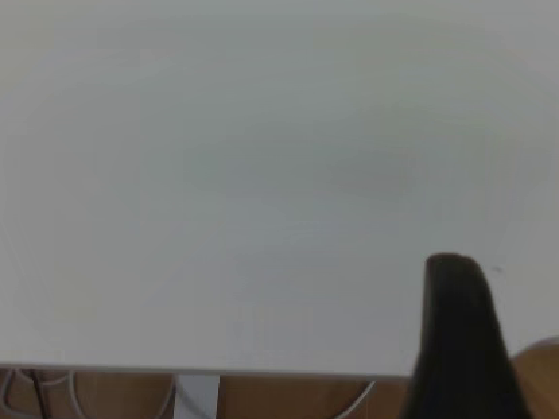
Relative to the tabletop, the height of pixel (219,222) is 0.0 cm.
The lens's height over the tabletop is 45.1 cm.
